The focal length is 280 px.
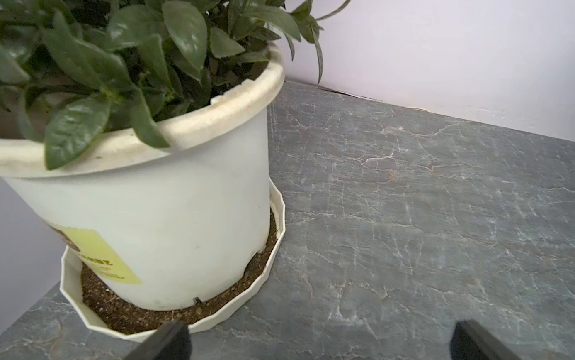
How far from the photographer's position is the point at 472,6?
32.4cm

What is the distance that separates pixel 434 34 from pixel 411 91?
79mm

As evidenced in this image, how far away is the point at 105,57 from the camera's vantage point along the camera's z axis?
10.3 cm

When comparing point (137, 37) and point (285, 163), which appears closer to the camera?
point (137, 37)

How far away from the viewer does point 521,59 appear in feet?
1.067

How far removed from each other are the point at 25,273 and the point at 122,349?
0.328 feet

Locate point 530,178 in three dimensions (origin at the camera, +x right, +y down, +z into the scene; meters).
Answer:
(0.274, -0.001, 0.287)

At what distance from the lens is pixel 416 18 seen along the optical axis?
1.184 feet

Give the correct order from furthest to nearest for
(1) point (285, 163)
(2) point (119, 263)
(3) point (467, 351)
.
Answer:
(1) point (285, 163) → (2) point (119, 263) → (3) point (467, 351)

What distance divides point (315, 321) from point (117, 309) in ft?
0.457

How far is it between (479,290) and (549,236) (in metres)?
0.101

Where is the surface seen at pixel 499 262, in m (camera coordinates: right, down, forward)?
(0.179, 0.065, 0.219)

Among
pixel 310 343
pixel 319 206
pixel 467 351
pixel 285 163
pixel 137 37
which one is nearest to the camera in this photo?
pixel 467 351

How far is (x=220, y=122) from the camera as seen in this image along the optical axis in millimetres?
122

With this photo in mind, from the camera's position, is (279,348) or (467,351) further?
(279,348)

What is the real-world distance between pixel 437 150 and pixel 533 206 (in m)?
0.112

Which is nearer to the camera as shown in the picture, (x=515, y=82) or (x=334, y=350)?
(x=334, y=350)

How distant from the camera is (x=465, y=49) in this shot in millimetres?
349

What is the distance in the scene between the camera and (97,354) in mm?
194

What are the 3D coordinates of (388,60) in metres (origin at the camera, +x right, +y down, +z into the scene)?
(0.154, -0.169, 0.408)

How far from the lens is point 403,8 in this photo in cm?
36.3

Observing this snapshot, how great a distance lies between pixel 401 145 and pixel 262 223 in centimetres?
21.6

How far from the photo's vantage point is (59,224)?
14.8 centimetres
